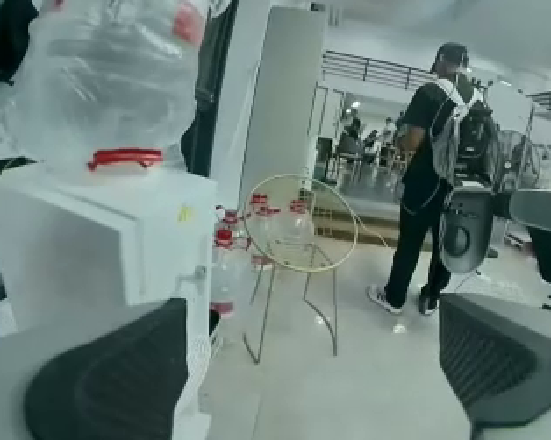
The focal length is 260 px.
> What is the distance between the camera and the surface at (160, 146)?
394 millimeters.
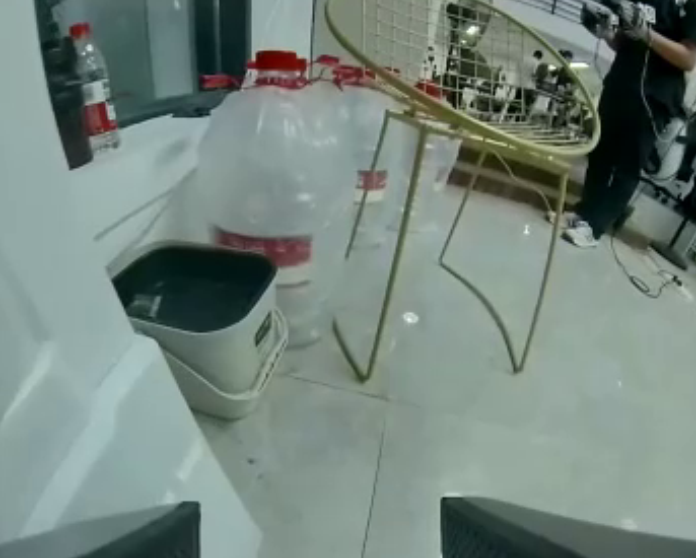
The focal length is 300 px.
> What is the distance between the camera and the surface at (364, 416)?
502 millimeters.
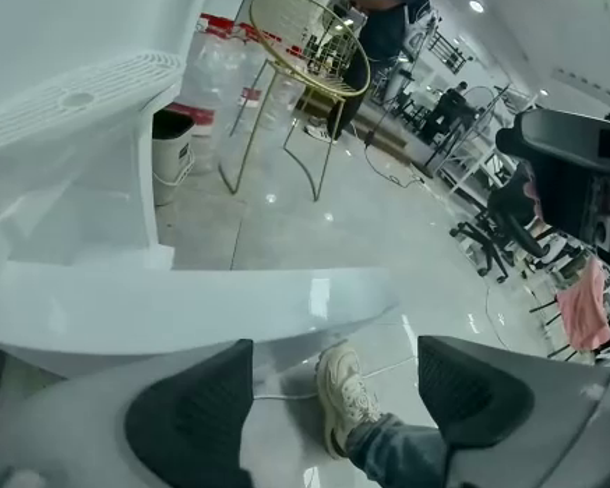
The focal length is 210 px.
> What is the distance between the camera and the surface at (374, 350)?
573 millimeters.
